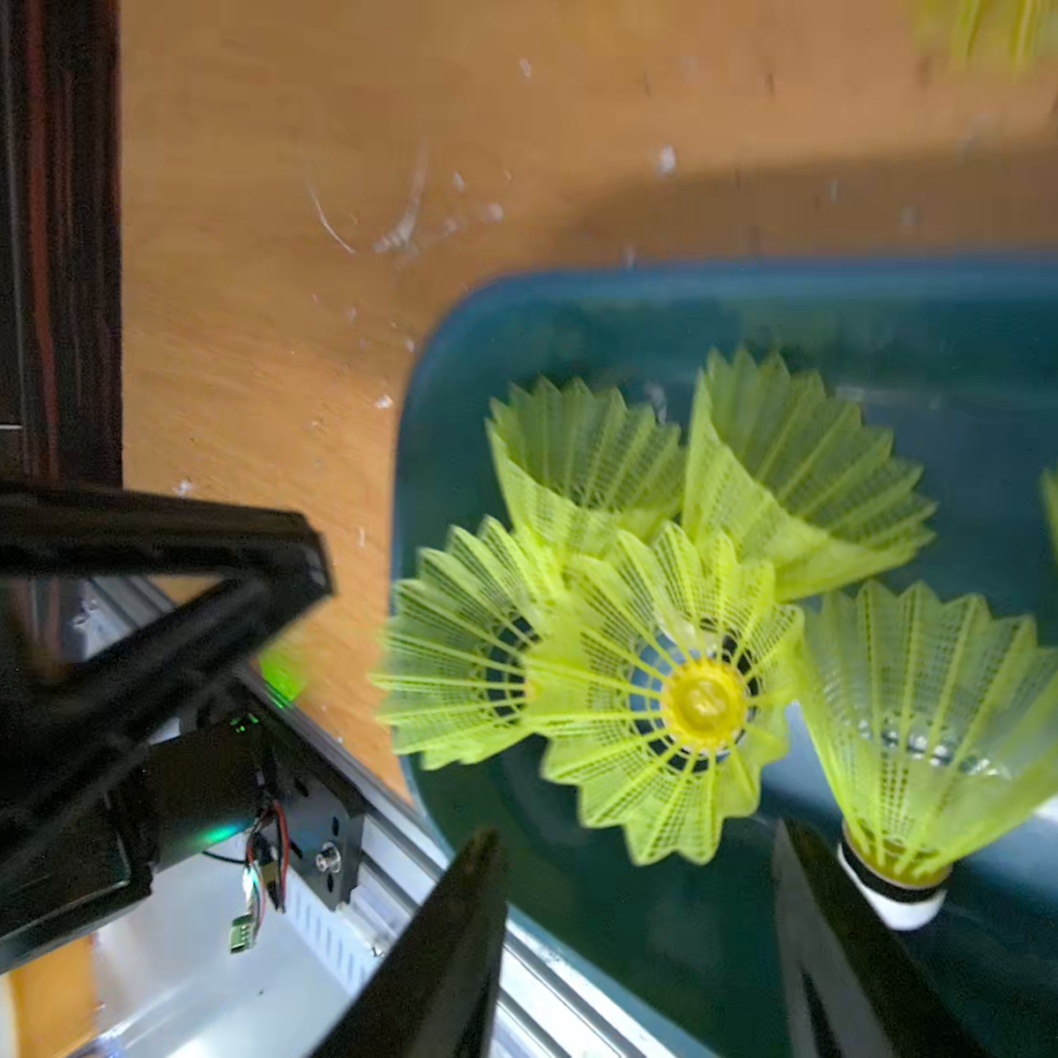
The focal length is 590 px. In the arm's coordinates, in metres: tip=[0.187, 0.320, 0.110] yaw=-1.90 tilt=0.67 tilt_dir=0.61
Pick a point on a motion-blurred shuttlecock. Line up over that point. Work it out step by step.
Motion-blurred shuttlecock: pixel (671, 666)
Where the gripper would land: (736, 748)
Error right in the image ≈ -0.019 m
Error up in the image ≈ 0.013 m
Image right, in the arm's axes = (cos(yaw), sin(yaw)) = (cos(-1.90), sin(-1.90)) = (-0.323, -0.946)
Image up, in the arm's axes = (-sin(yaw), cos(yaw)) = (0.946, -0.323)
Move = error right × image right + error up × image up = -0.019 × (-0.323, -0.946) + 0.013 × (0.946, -0.323) = (0.018, 0.014) m
Goal = tip + move = (0.187, 0.320) + (0.018, 0.014) = (0.205, 0.334) m
Distance to move = √(0.018² + 0.014²) = 0.023 m
Already lined up (within 0.02 m)? 0.023 ≥ 0.02, so no
